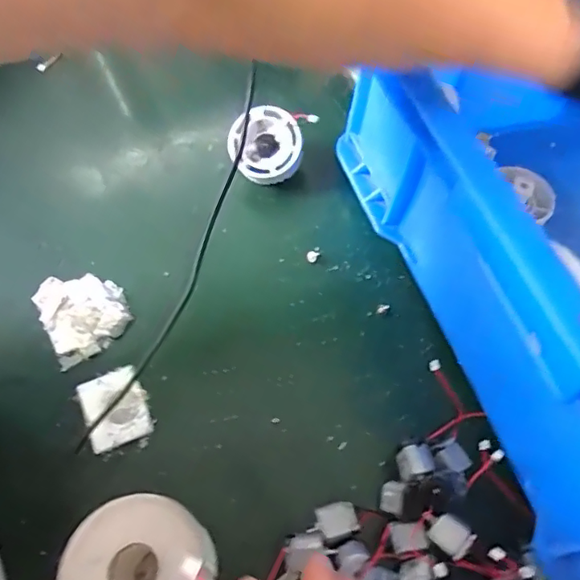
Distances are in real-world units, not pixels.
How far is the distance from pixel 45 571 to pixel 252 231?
0.25 metres

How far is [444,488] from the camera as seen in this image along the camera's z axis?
0.28m

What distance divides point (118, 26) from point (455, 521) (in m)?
0.29

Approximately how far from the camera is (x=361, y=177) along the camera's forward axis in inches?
15.55

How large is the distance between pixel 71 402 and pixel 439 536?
22.8 centimetres

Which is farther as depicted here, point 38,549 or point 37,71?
point 37,71

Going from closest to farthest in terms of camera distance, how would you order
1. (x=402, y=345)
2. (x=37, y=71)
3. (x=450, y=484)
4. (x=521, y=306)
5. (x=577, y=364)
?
1. (x=577, y=364)
2. (x=521, y=306)
3. (x=450, y=484)
4. (x=402, y=345)
5. (x=37, y=71)

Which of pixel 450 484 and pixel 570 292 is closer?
pixel 570 292

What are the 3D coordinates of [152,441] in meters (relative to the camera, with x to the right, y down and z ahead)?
(-0.084, 0.092, 0.322)

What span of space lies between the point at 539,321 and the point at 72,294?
291 mm

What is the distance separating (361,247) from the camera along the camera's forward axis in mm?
396

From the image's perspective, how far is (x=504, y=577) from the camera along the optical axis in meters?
0.27

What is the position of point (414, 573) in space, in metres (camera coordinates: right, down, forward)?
(0.067, 0.152, 0.285)

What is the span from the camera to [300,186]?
0.42m

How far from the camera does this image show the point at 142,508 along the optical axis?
0.812ft

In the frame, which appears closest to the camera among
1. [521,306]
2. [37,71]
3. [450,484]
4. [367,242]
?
[521,306]

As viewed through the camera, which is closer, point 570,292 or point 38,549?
point 570,292

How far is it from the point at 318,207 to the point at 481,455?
0.21 m

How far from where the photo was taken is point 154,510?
247mm

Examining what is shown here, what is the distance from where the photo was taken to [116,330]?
1.164 ft

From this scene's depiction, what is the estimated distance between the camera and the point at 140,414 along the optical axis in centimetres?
32.9

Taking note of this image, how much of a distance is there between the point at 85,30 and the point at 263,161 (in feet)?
0.62

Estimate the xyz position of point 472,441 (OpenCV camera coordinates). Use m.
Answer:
(0.109, 0.090, 0.316)
